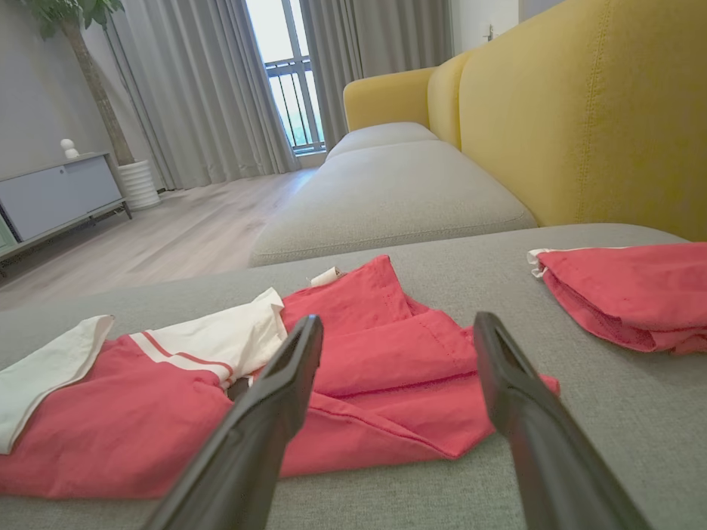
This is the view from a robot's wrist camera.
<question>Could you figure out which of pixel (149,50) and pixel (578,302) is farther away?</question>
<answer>Between pixel (149,50) and pixel (578,302), the greater distance from the camera belongs to pixel (149,50).</answer>
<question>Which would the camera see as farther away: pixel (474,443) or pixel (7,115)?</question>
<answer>Of the pair pixel (474,443) and pixel (7,115), the one farther out is pixel (7,115).</answer>
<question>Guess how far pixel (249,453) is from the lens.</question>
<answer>The depth at pixel (249,453) is 66 mm.</answer>
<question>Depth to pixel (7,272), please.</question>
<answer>The distance from the camera to pixel (7,272) comes out to 2255 mm.</answer>
